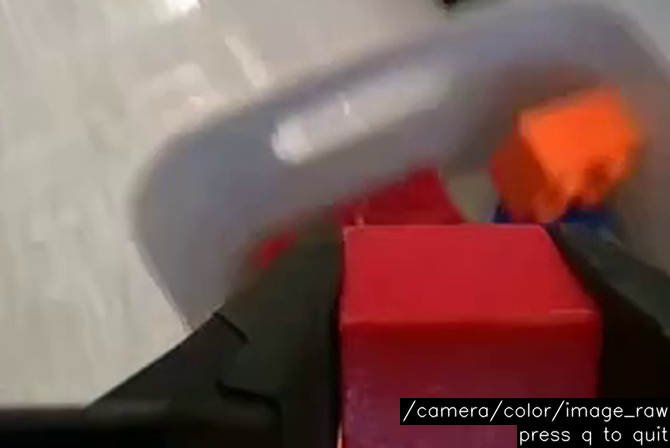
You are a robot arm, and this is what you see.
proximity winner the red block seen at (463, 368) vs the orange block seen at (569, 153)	The red block
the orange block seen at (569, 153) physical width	0.043 metres
